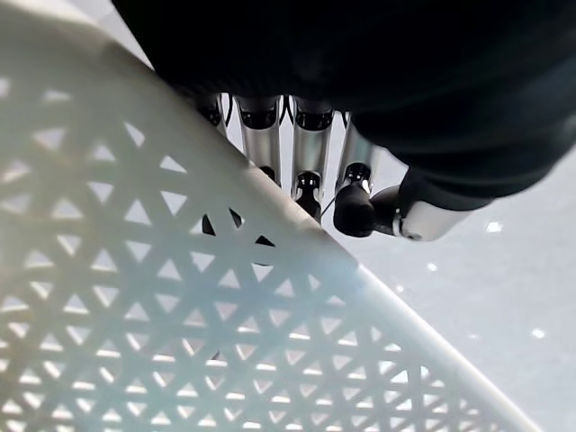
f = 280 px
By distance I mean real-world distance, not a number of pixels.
Q1. Measure point 357,404 to point 73,74, straight line.
A1. Around 0.160 m.

Q2. Would you say point 357,404 or point 93,234 is farther from the camera?
A2. Point 357,404.

Q3. Range to point 67,136?
A3. Around 0.076 m.

Q4. Let me know the depth of point 528,97.
A4. Around 0.048 m.

Q5. distance point 93,234 and point 197,351
A5. Around 0.059 m.

Q6. Determine whether point 161,162 is positioned farther from the camera than point 197,351.
A6. No.

Q7. How much distance separates the camera from point 73,74?
A7. Around 0.069 m.

